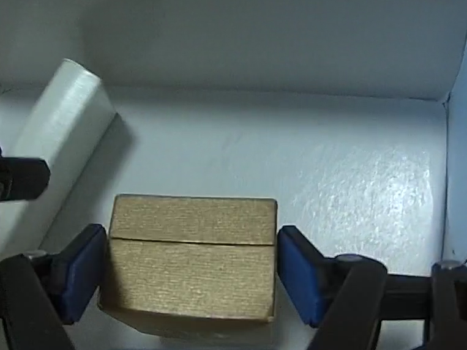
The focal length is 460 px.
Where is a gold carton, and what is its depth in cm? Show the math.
Position in the image: (192, 265)
Edges: (109, 264), (275, 269)
Apparent size = sqrt((275 - 109)^2 + (269 - 264)^2) = 166 px
True size ≈ 4.9 cm
Distance from the camera = focal length * true size / apparent size = 460 * 4.9 / 166 = 13.6 cm
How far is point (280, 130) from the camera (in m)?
0.231
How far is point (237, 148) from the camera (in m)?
0.236
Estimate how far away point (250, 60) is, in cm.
21.4
